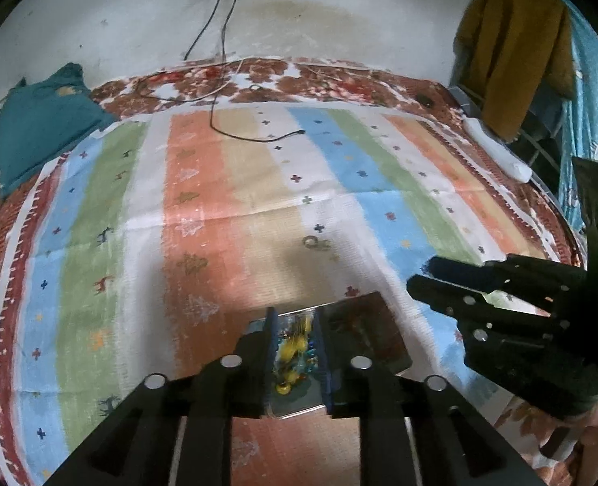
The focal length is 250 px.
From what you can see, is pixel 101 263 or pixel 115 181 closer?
pixel 101 263

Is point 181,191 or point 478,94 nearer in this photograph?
point 181,191

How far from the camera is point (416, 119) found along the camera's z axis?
81.1cm

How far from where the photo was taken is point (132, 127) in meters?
0.488

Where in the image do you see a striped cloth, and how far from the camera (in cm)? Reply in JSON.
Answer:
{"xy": [209, 214], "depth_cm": 36.1}

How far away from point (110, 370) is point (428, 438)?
11.96 inches

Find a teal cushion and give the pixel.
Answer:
(43,121)

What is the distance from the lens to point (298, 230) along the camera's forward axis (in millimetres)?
371

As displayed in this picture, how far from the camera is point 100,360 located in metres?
0.197

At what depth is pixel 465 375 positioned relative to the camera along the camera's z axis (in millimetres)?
248

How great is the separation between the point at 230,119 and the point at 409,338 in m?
0.597

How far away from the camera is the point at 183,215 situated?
350mm

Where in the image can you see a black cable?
(251, 139)

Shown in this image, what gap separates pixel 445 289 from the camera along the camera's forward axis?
130 millimetres

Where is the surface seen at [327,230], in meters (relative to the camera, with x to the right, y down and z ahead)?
(0.044, -0.020, 0.379)

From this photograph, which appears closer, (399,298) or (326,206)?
(399,298)

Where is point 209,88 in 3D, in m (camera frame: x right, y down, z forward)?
(-0.281, -0.499, 0.652)

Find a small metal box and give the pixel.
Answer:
(384, 344)

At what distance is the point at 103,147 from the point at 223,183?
36.8cm

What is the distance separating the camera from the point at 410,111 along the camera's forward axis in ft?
2.769

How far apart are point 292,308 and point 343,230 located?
15.3 cm
